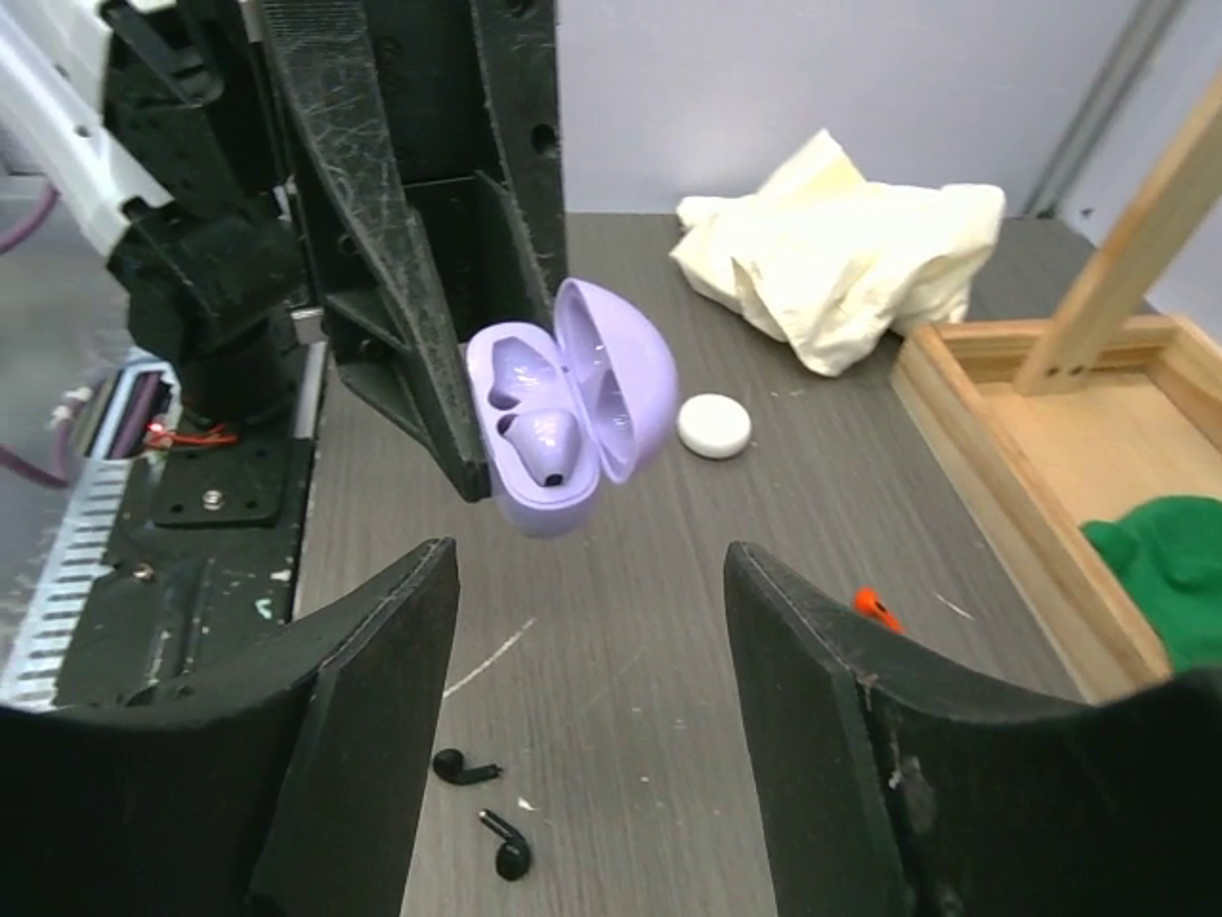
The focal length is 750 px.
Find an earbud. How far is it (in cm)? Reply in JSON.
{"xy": [516, 858], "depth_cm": 32.3}
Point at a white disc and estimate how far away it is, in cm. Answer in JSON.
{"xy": [715, 425], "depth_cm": 49.3}
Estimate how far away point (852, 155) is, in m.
0.745
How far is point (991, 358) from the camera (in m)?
0.547
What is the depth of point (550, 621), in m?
0.409
